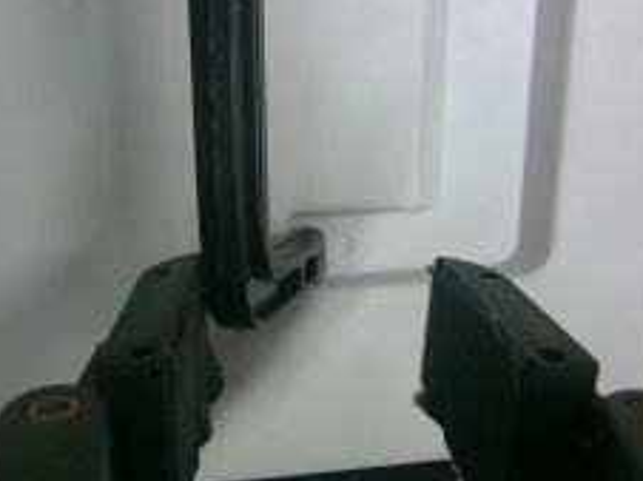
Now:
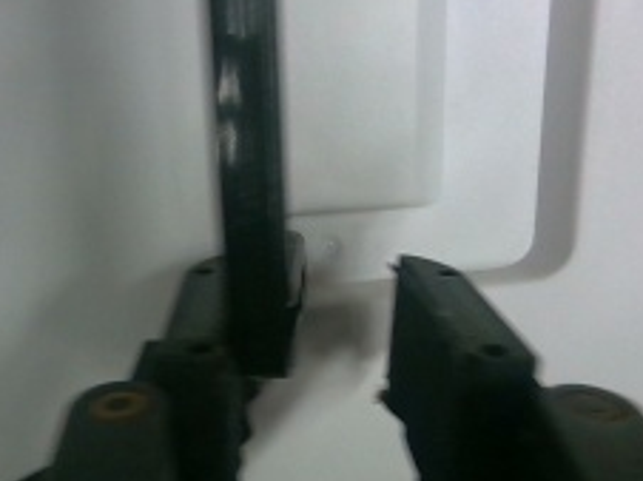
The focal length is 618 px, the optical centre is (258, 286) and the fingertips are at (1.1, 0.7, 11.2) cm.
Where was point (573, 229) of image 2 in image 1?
[550, 236]
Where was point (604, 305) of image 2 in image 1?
[576, 305]
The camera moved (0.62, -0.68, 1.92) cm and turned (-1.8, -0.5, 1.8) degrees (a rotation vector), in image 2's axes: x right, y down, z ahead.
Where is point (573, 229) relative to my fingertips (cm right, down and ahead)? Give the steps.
Match in image 1: (550, 236)
Lens distortion: small
With the camera's turn undone = (550, 236) rotated by (1.8, 0.5, -1.8) degrees = (556, 207)
Parallax in y = 207 - 229 = -22 px
Pixels from centre = 207 - 286 = -79 px
Depth = (focal length · move down - pixels from centre · move ahead) / parallax = (618 · (-0.68) - (-79) · 1.92) / (-22) = (-420.24 - (-151.68)) / (-22) = -268.56 / (-22) = 12.2 cm
Right of the camera = (x - centre x) · depth / focal length = (573 - 258) · 12.2 / 618 = 6.2 cm
Down from the camera = (y - centre y) · depth / focal length = (229 - 286) · 12.2 / 618 = -1.1 cm
Offset = (right, down, depth) - fingertips = (6.2, -1.1, 12.2) - (1.1, 0.7, 11.2) = (5.1, -1.8, 1.0) cm
Between the fingers? no
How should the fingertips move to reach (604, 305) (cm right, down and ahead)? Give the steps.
Match in image 1: (576, 305)
Lens distortion: small
With the camera's turn undone = (576, 305) rotated by (1.8, 0.5, -1.8) degrees = (583, 275)
Parallax in y = 275 - 305 = -30 px
Pixels from centre = 275 - 286 = -11 px
Depth = (focal length · move down - pixels from centre · move ahead) / parallax = (618 · (-0.68) - (-11) · 1.92) / (-30) = (-420.24 - (-21.12)) / (-30) = -399.12 / (-30) = 13.3 cm
Right of the camera = (x - centre x) · depth / focal length = (604 - 258) · 13.3 / 618 = 7.4 cm
Down from the camera = (y - centre y) · depth / focal length = (305 - 286) · 13.3 / 618 = 0.4 cm
Offset = (right, down, depth) - fingertips = (7.4, 0.4, 13.3) - (1.1, 0.7, 11.2) = (6.3, -0.3, 2.1) cm
Between the fingers? no
